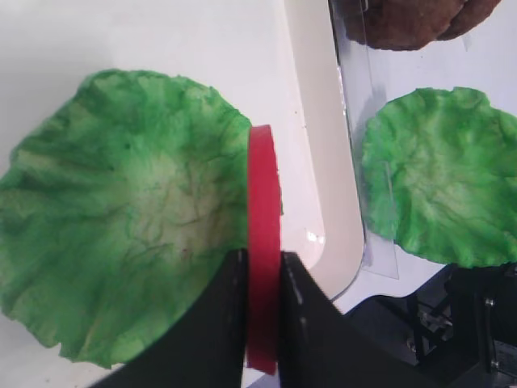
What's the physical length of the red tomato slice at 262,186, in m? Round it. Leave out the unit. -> 0.07
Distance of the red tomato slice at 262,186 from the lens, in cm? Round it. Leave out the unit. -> 11
